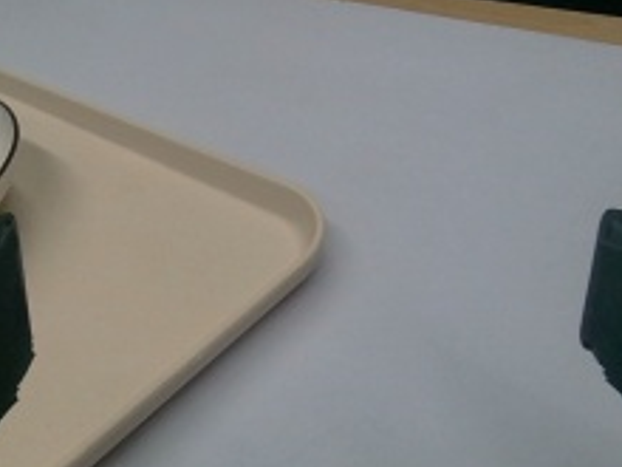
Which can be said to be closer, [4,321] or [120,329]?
[4,321]

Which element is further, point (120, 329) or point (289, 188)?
point (289, 188)

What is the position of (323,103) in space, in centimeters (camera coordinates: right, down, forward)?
(0.6, -6.9, 32.5)

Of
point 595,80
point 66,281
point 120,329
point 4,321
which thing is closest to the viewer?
point 4,321

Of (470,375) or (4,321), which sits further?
(470,375)

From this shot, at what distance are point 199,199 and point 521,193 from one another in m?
0.13

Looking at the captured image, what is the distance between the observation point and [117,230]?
243 millimetres

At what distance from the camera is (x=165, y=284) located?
0.712 ft

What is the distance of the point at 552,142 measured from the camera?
11.05 inches

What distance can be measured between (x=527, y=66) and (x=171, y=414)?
269 millimetres

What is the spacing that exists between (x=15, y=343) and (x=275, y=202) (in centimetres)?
16.8

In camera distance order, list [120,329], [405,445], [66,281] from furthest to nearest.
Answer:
[66,281] > [120,329] > [405,445]

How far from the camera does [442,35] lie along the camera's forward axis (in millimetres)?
385

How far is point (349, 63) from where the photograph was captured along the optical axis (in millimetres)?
363

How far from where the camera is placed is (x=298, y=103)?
327 millimetres

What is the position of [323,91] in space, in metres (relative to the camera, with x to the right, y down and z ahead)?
(0.007, -0.078, 0.337)

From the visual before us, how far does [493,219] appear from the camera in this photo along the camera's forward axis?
24.1 centimetres

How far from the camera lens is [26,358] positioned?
3.30 inches

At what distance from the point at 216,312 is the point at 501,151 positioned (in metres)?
0.15

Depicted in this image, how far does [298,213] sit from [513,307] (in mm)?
82

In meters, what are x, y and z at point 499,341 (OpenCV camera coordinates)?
(0.056, 0.032, 0.193)

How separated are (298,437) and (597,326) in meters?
0.10

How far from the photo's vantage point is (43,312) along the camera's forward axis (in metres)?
0.21
